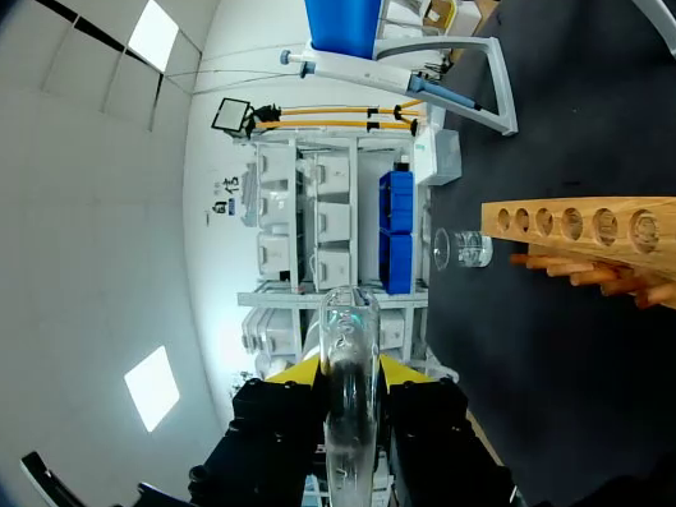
1. Let me know the depth of the point at 545,231.
[A] 16 cm [B] 9 cm
[A] 16 cm
2. Let me know the depth of the point at 254,372.
[A] 179 cm [B] 86 cm [C] 124 cm [D] 259 cm
[D] 259 cm
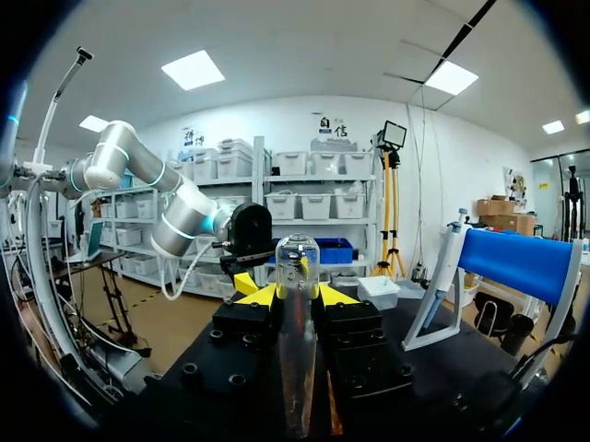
3. Let me know the depth of the point at 409,184.
[A] 396 cm [B] 227 cm [C] 691 cm [D] 130 cm
[B] 227 cm
4. Let me know the depth of the point at 367,288.
[A] 24 cm [B] 52 cm [C] 76 cm [D] 36 cm
[B] 52 cm
